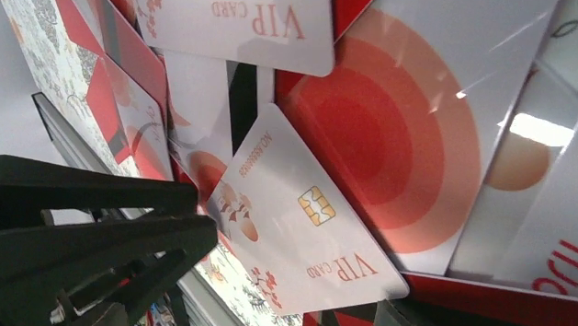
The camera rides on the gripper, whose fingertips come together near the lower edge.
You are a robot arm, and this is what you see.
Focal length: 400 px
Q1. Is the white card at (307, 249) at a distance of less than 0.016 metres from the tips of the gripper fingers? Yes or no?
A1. no

